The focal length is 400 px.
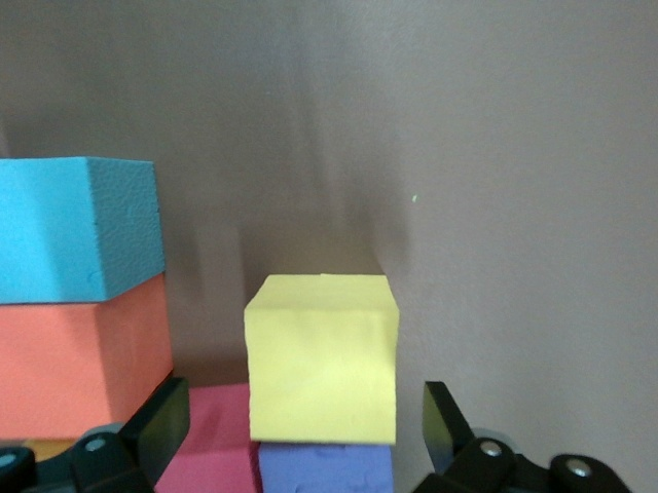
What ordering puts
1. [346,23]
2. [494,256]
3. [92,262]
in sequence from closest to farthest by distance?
[92,262]
[346,23]
[494,256]

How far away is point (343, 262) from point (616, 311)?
153 mm

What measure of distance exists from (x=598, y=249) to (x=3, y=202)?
0.907 feet

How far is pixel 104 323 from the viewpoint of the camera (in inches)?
6.58

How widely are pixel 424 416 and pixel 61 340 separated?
14.9 cm

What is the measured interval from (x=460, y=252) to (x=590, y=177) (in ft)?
0.25

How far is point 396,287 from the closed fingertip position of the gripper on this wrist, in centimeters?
8.2

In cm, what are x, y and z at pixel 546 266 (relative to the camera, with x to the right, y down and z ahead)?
(11.6, 0.8, 21.4)

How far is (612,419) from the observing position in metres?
0.23

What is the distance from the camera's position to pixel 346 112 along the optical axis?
0.658 ft

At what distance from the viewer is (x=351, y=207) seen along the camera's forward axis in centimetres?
21.0

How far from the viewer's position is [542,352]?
0.733 ft

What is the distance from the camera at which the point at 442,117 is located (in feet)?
0.66

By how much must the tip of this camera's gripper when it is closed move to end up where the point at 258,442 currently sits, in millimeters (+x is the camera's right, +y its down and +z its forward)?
(-24, 26, 18)

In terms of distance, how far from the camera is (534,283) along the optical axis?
0.22m

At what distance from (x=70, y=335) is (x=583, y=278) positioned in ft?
0.82

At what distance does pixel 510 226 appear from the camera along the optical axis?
0.21 meters

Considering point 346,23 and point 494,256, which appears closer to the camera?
point 346,23

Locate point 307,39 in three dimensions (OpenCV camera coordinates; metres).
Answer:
(-0.012, -0.104, 0.195)

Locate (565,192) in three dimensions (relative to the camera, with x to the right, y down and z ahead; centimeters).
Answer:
(12.2, -3.1, 20.7)

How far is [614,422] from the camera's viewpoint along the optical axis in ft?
0.76

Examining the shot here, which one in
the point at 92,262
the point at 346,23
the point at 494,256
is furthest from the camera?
the point at 494,256

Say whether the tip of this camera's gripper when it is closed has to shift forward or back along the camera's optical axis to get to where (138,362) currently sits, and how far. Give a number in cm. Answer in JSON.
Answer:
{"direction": "forward", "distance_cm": 2.8}

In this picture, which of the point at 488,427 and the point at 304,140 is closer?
the point at 304,140

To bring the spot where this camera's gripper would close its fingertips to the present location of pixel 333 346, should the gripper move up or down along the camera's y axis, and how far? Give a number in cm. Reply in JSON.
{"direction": "up", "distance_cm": 2.4}

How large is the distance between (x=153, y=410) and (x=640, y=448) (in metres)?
0.27
